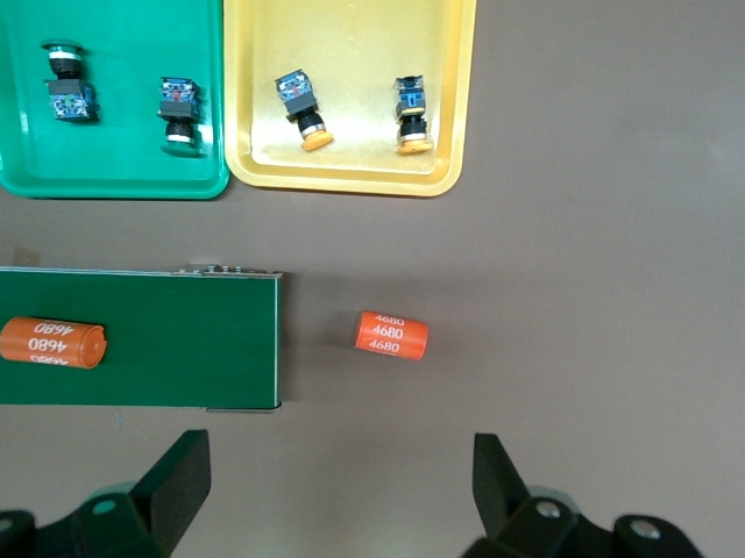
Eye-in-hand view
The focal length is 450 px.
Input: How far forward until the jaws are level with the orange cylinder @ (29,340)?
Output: Around 29.0 centimetres forward.
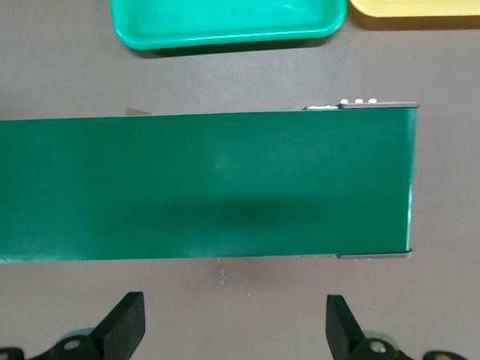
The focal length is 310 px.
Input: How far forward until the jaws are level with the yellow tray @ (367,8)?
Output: Around 18.9 centimetres forward.
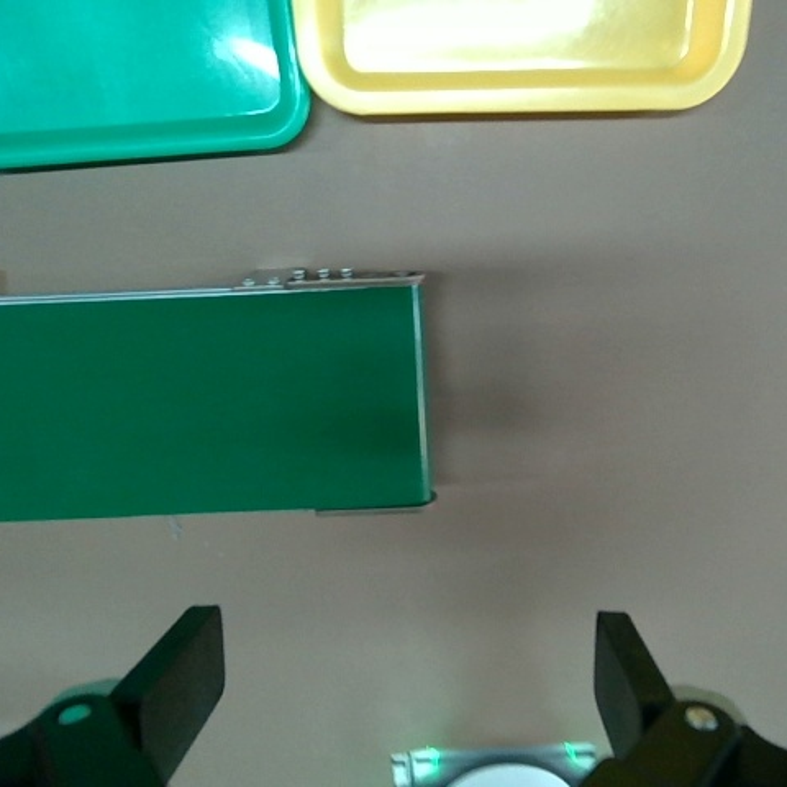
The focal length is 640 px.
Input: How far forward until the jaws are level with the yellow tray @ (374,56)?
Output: Around 26.1 centimetres forward.
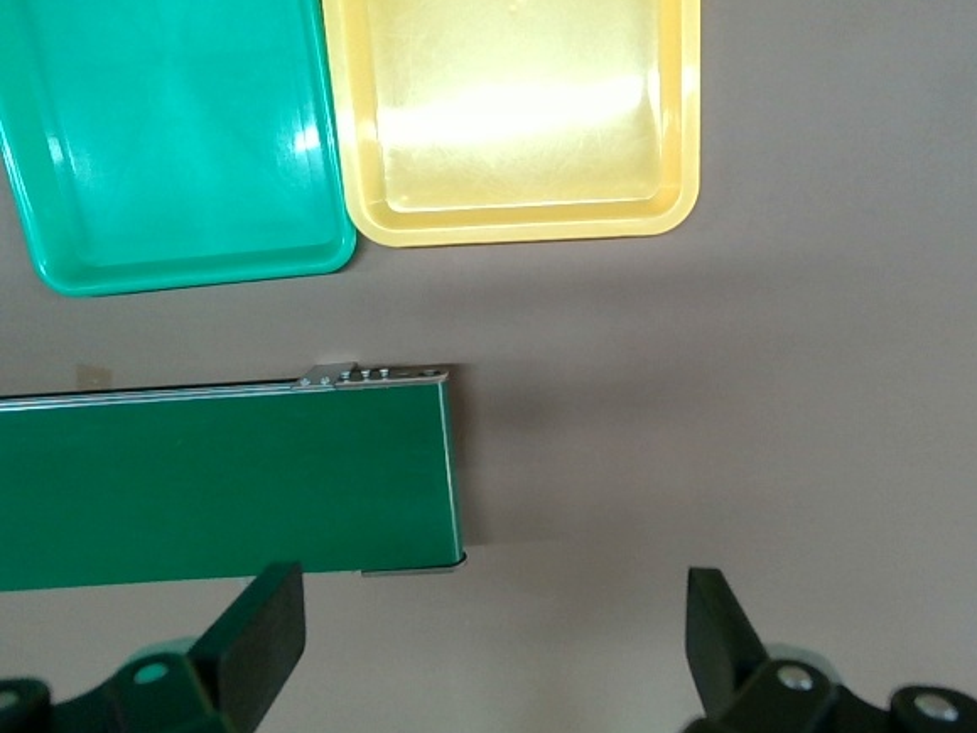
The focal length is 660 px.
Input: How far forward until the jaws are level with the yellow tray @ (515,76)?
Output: Around 35.6 centimetres forward.
